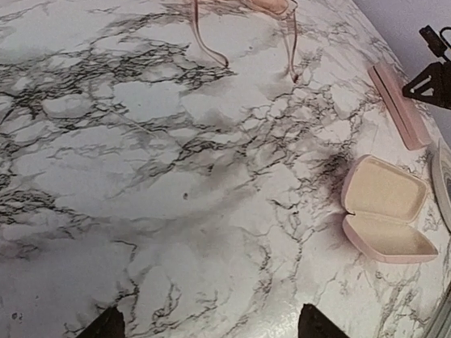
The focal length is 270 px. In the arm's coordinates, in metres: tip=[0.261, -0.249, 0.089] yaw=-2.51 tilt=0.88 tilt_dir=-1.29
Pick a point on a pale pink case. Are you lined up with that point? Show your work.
Pale pink case: at (383, 197)
Spot straight below the gripper: (162, 304)
Gap right in the image ~ 0.239 m
Gap up in the image ~ 0.091 m
Image right, in the arm's axes = (cos(yaw), sin(yaw)) = (cos(-2.51), sin(-2.51)) = (-0.807, -0.590)
Image up, in the arm's axes = (-sin(yaw), cos(yaw)) = (0.590, -0.807)
Move = gap right * image right + gap up * image up = 0.239 * (-0.807, -0.590) + 0.091 * (0.590, -0.807) = (-0.139, -0.214) m
Target = tip + move = (0.261, -0.249) + (-0.139, -0.214) = (0.122, -0.463) m
Length of the move = sqrt((-0.139)**2 + (-0.214)**2) = 0.255 m
Lined up (within 0.02 m)? 0.255 >= 0.02, so no
